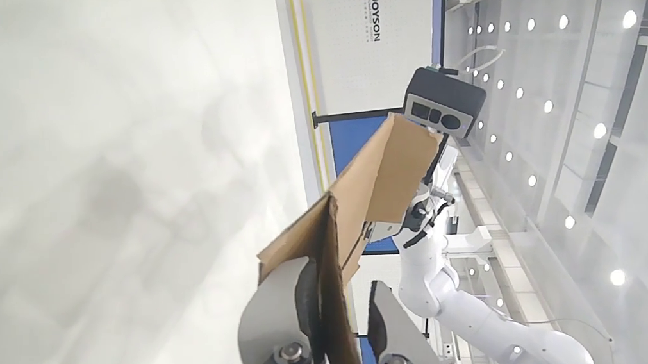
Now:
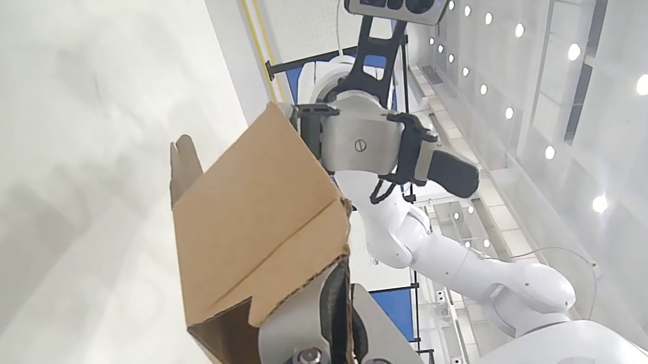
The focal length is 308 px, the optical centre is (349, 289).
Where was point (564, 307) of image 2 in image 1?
out of view
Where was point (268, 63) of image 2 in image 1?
[314, 113]
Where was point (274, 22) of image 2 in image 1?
[324, 78]
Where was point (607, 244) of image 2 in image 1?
[623, 318]
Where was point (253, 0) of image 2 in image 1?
[309, 57]
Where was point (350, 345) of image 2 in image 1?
moved
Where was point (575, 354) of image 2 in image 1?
out of view
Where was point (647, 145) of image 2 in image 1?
out of view
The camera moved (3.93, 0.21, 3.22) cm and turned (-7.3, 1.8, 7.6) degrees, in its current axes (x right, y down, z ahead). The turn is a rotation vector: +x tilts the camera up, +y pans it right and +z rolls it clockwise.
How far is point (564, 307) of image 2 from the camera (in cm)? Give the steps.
In image 1: out of view, so can't triangulate
Depth: about 51.9 cm
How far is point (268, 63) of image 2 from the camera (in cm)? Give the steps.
In image 1: (314, 113)
Lens distortion: too large to triangulate
Depth: about 250.9 cm
